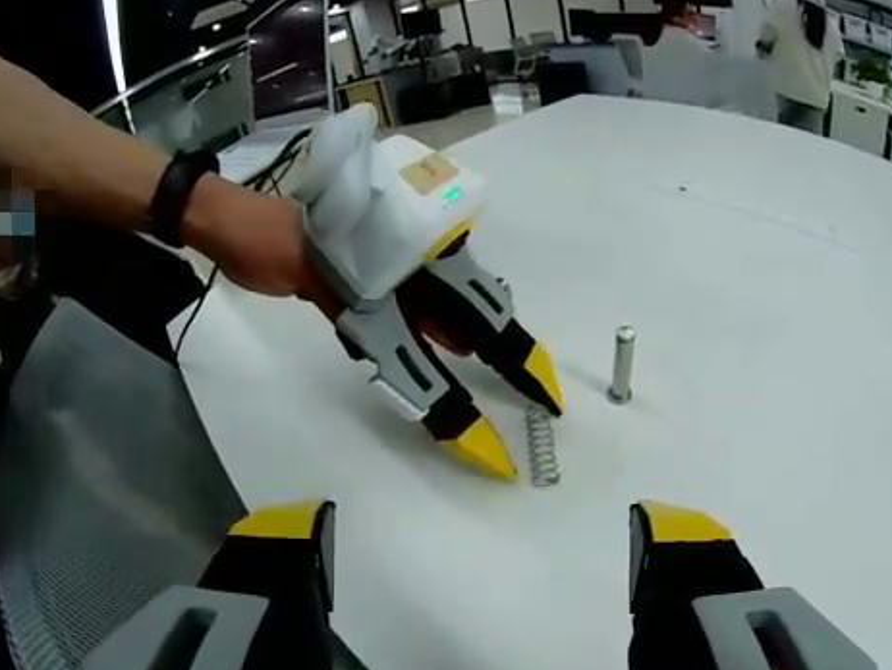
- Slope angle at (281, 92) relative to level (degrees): 77°
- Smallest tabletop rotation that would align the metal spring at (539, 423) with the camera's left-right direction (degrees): 87°
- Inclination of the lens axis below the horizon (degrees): 40°
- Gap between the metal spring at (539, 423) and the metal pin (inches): 1.5 inches
